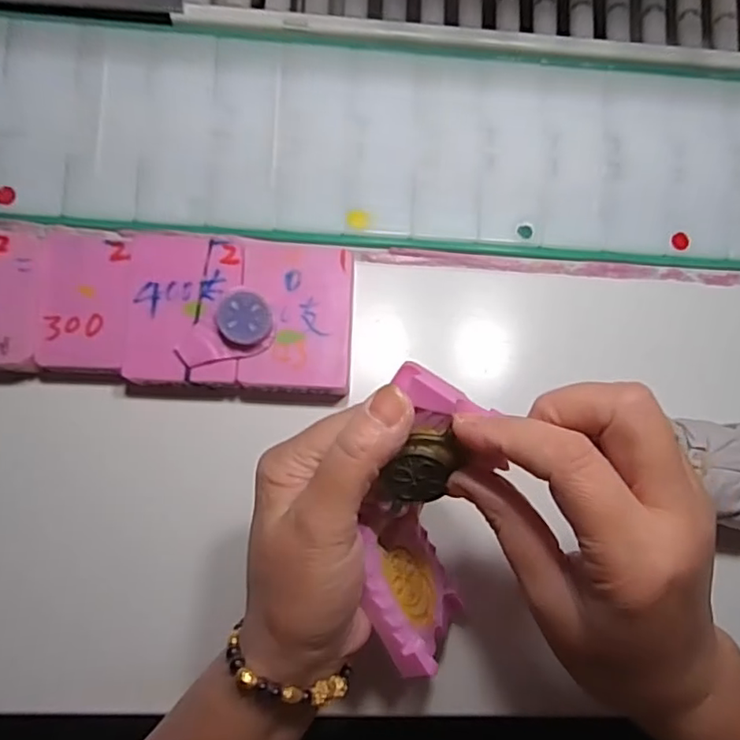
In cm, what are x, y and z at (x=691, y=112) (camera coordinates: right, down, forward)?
(19.8, -15.4, 37.4)

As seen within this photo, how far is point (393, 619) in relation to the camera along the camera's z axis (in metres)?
0.248

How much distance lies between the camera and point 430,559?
0.950 feet

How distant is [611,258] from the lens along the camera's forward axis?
1.171ft

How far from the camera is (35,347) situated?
0.331m

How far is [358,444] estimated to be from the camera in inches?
8.22

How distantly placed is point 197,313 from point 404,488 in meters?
0.160

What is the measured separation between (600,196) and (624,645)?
0.882ft

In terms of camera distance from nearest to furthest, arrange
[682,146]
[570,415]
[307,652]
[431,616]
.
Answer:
1. [570,415]
2. [307,652]
3. [431,616]
4. [682,146]

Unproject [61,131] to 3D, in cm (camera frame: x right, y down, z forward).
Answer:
(-16.7, -12.7, 37.1)

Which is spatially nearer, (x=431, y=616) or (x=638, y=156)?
(x=431, y=616)

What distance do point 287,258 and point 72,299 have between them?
11.3cm

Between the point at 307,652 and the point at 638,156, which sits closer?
the point at 307,652

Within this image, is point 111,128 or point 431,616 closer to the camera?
point 431,616

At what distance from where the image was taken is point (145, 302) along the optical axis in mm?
335

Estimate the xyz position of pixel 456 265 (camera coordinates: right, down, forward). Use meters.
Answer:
(0.053, -0.059, 0.359)

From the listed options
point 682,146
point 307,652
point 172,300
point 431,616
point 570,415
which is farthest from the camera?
point 682,146

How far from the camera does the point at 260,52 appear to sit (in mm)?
383

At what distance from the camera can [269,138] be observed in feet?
1.213

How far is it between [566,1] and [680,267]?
0.601ft

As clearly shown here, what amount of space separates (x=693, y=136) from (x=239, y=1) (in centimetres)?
28.6

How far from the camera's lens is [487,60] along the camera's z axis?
38.2 centimetres
